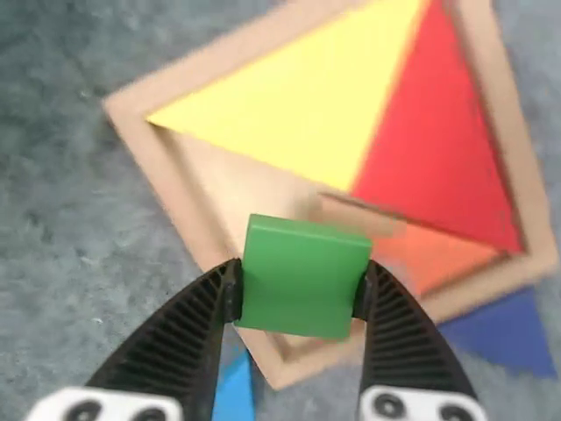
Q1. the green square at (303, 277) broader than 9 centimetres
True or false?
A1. false

